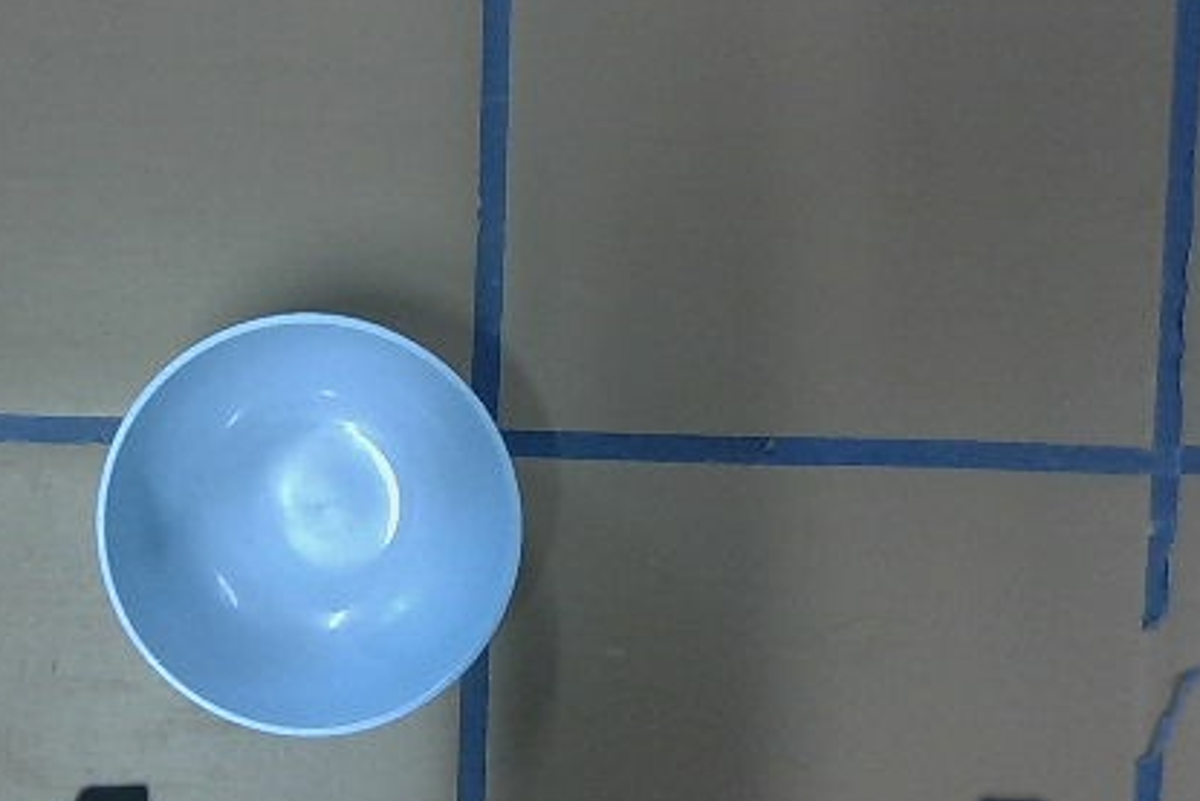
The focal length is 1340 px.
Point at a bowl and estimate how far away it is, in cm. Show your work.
Pixel: (305, 498)
Edge pixels: (99, 524), (519, 524)
Apparent size = 519 - 99 = 420 px
Actual size: about 13.8 cm
Distance = focal length * actual size / apparent size = 1340 * 13.8 / 420 = 44.0 cm
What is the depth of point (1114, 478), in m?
0.475
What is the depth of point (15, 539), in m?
0.492
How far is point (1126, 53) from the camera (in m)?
0.469
